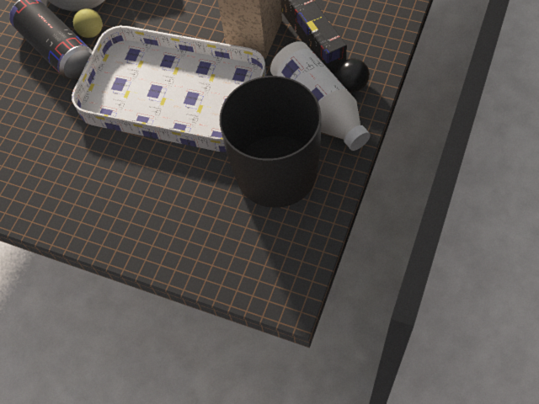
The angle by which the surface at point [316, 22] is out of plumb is 90 deg.
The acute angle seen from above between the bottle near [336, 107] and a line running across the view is 57 deg.
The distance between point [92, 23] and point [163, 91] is 0.144 m.
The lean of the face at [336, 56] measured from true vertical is 0 deg.
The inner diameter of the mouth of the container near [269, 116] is 0.109 m.
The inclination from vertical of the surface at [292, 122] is 4 deg.
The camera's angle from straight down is 28 deg.
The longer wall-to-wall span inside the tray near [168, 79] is 0.231 m.
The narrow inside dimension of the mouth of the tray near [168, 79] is 0.143 m.
